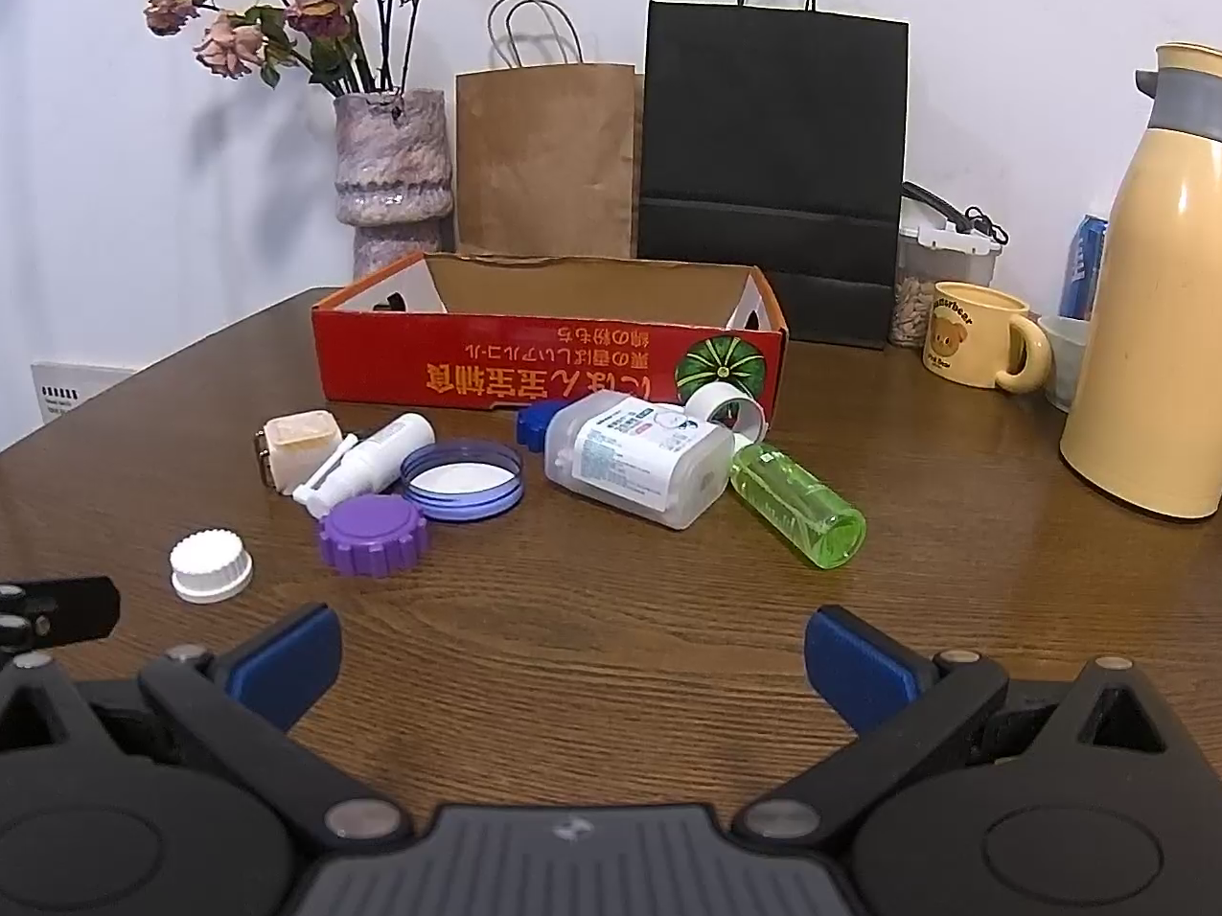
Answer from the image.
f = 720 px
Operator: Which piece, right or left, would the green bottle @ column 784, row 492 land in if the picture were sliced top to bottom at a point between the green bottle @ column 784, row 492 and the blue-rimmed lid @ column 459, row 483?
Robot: right
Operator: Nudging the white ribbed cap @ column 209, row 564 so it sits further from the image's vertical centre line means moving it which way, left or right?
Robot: left
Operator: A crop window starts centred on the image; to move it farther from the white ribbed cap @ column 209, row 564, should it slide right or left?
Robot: right
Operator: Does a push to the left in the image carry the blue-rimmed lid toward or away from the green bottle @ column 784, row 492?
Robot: away from
